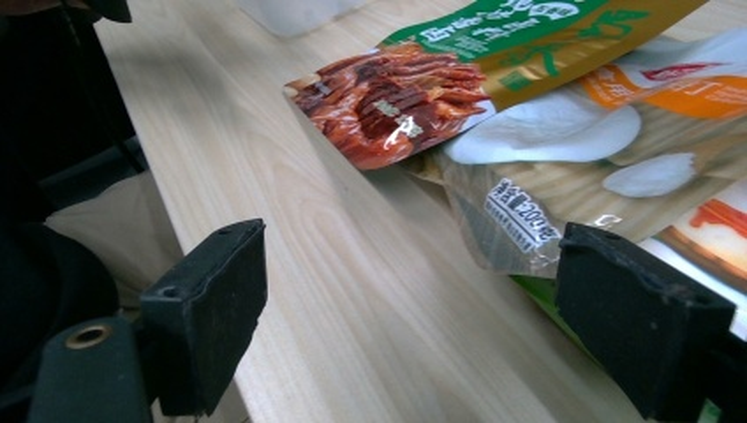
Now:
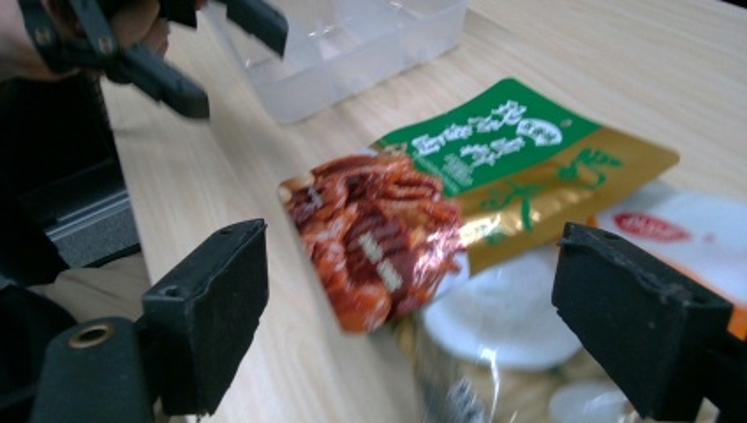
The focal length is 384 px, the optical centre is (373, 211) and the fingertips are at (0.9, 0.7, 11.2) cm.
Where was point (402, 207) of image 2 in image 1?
[416, 77]
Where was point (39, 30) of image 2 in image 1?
out of view
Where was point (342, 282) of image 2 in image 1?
[358, 141]
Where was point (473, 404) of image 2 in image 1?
[515, 197]
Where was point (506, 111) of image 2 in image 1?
[515, 3]
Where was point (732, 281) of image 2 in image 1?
out of view
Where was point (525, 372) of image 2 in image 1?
[572, 164]
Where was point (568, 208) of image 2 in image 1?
[595, 54]
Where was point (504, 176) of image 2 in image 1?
[521, 43]
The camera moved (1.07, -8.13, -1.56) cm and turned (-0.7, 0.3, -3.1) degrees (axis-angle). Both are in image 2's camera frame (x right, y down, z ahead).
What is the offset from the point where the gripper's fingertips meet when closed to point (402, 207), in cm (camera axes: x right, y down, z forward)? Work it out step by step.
Match in image 1: (416, 77)
Lens distortion: small
Corrected for the turn = (416, 77) rotated by (0.7, -0.3, 3.1) degrees = (421, 74)
Shift in y = 74 - 207 = -133 px
Pixels from centre = 74 - 211 = -137 px
Depth = (focal length × move down - pixels from centre × move ahead) / shift = (384 × (-8.13) - (-137) × (-1.56)) / (-133) = (-3121.92 - 213.72) / (-133) = -3335.64 / (-133) = 25.1 cm
Right of the camera = (x - centre x) × depth / focal length = (402 - 373) × 25.1 / 384 = 1.9 cm
Down from the camera = (y - centre y) × depth / focal length = (207 - 211) × 25.1 / 384 = -0.3 cm
From the fingertips = (right, down, depth) - fingertips = (1.9, -0.3, 25.1) - (0.9, 0.7, 11.2) = (1.0, -1.0, 13.9) cm
Between the fingers? no
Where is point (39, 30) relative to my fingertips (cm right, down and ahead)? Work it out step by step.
Match in image 1: out of view, so can't triangulate
Depth ≈ 17.0 cm
Right of the camera = (x - centre x) × depth / focal length = (39 - 373) × 17.0 / 384 = -14.8 cm
Down from the camera = (y - centre y) × depth / focal length = (30 - 211) × 17.0 / 384 = -8.0 cm
From the fingertips = (right, down, depth) - fingertips = (-14.8, -8.0, 17.0) - (0.9, 0.7, 11.2) = (-15.7, -8.7, 5.8) cm
Between the fingers? no
